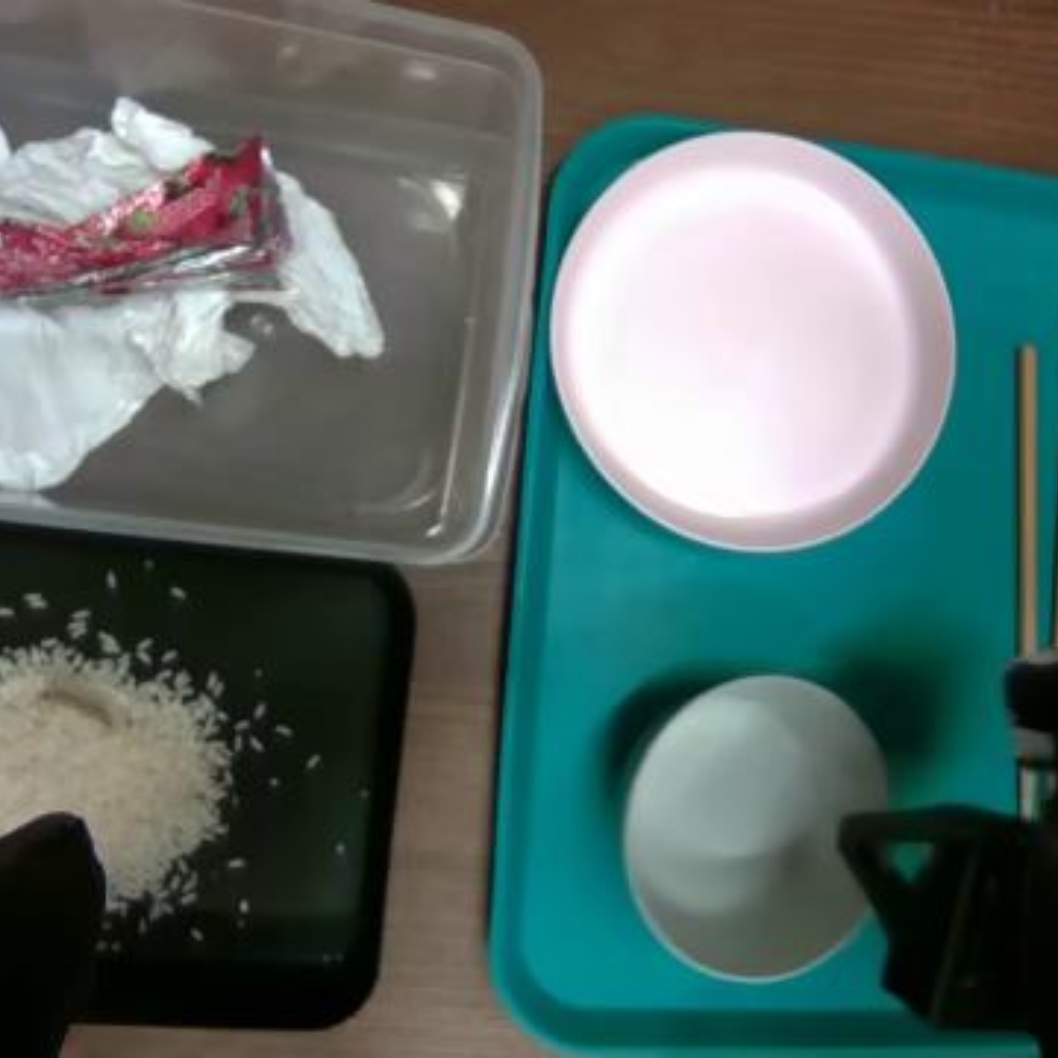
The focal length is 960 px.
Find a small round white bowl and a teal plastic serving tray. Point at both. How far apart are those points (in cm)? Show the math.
Small round white bowl: pixel (750, 824), depth: about 42.6 cm
Teal plastic serving tray: pixel (589, 592), depth: about 42.8 cm
Gap in the image plane: about 12.7 cm
Depth gap = 42.8 - 42.6 = 0.2 cm
Distance = sqrt(gap in the image plane^2 + depth gap^2) = sqrt(12.7^2 + 0.2^2) = 12.7 cm
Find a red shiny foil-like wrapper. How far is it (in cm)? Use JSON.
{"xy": [104, 230], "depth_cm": 35.9}
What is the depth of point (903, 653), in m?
0.451
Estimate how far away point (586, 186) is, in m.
0.433
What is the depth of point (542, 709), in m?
0.423
